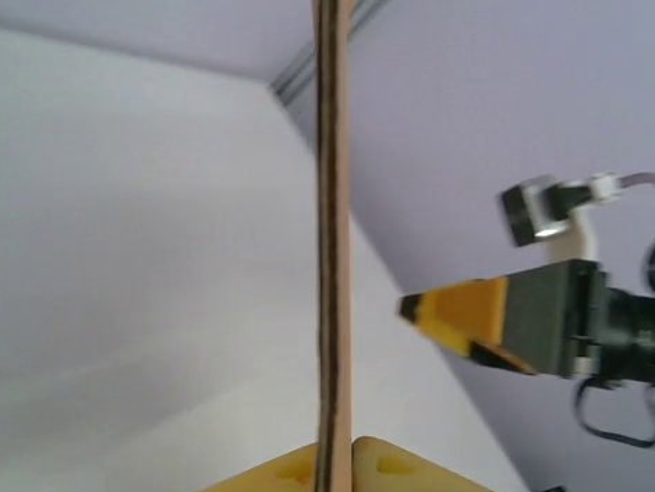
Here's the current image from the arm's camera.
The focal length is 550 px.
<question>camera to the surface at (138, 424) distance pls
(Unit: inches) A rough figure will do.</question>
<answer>Approximately 15 inches.</answer>
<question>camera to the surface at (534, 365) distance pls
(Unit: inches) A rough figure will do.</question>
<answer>Approximately 11 inches.</answer>
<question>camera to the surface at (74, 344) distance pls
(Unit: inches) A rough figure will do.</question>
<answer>Approximately 15 inches.</answer>
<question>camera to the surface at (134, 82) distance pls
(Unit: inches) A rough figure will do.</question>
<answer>Approximately 25 inches.</answer>
